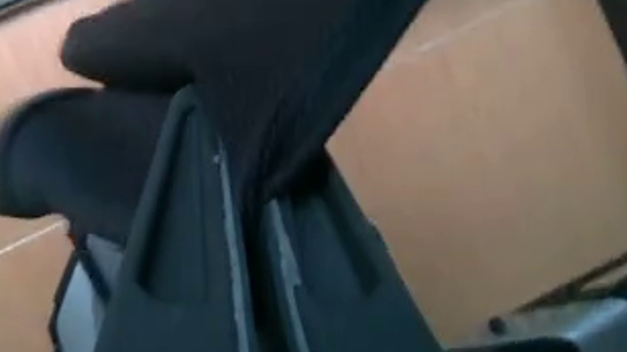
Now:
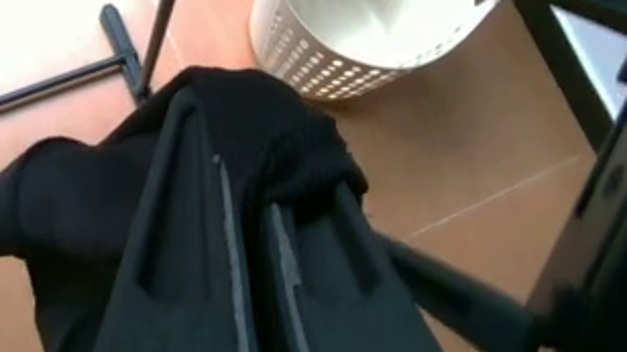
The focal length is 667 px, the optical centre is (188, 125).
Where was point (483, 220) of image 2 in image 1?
[469, 48]
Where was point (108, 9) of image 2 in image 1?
out of view
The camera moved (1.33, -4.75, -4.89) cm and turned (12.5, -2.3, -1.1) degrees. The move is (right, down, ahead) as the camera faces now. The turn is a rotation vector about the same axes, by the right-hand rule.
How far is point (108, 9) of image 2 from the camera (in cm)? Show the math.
Same point in image 1: out of view, so can't triangulate
Estimated depth: about 132.7 cm
